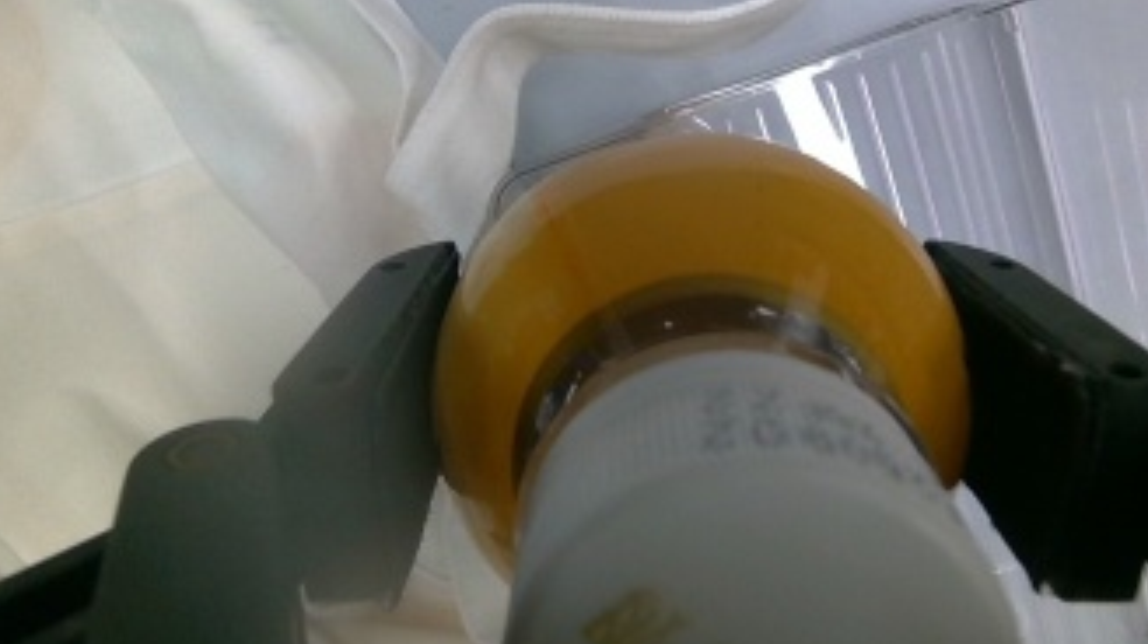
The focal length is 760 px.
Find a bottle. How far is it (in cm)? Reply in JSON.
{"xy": [705, 407], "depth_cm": 6.1}
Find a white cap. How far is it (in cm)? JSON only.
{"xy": [747, 537], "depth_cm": 5.2}
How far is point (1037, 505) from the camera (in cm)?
7.8
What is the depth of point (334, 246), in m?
0.178
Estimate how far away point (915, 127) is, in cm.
23.6
